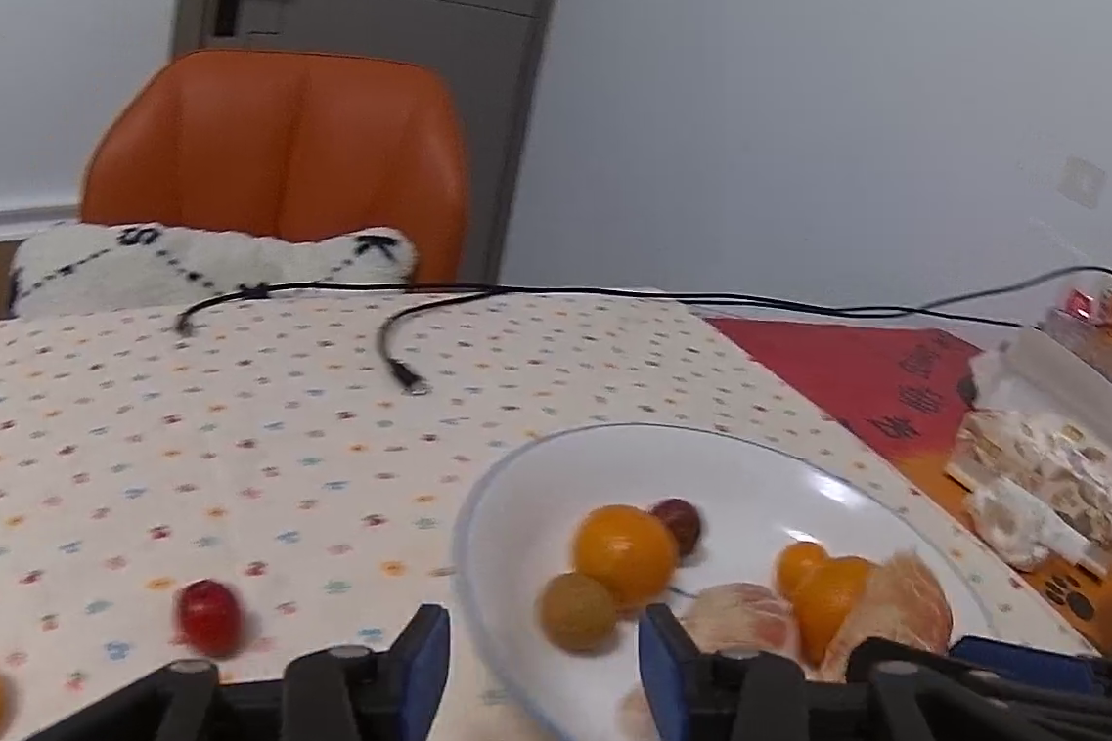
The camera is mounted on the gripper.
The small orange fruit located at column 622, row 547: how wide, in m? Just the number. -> 0.039
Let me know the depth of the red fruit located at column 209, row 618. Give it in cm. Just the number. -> 20.9
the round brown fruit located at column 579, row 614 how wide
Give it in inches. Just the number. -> 1.1
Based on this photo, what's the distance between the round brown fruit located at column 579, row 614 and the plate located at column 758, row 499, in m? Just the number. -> 0.126
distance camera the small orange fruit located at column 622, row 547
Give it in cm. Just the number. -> 25.3
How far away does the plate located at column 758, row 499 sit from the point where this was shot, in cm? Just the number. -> 32.4
